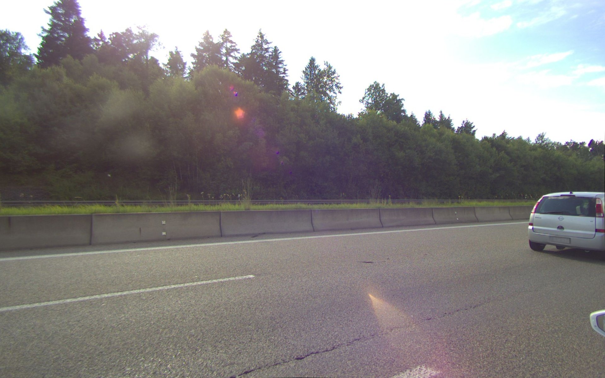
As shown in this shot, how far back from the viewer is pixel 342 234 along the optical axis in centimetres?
1031

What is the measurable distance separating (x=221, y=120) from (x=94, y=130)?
12541mm

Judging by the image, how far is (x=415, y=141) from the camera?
156 ft

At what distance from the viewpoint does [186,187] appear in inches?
1234

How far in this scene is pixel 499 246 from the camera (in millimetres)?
8750

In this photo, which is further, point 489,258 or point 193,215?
point 193,215

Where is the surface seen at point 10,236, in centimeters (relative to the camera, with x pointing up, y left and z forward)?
(-107, 722, 760)

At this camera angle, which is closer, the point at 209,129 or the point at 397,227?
the point at 397,227

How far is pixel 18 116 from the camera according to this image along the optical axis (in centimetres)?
2649

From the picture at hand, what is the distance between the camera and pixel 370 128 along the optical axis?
43412mm

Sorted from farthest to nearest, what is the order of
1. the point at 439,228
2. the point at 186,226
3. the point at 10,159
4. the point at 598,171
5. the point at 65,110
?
the point at 598,171
the point at 65,110
the point at 10,159
the point at 439,228
the point at 186,226

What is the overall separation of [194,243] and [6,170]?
94.8 feet

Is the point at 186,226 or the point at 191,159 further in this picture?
the point at 191,159

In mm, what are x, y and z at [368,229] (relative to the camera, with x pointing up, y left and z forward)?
(-1418, -2493, 12114)

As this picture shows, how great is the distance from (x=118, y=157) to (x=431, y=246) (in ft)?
103

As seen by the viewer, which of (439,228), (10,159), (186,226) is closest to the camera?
(186,226)

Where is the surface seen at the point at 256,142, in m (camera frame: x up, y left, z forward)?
(5.04, 5.22, 33.23)

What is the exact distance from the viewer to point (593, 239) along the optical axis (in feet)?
22.5

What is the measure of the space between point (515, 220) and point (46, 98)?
3565 cm

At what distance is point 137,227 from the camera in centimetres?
901

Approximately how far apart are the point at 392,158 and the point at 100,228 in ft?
129

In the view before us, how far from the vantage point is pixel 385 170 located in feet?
140

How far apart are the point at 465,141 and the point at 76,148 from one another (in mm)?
56085
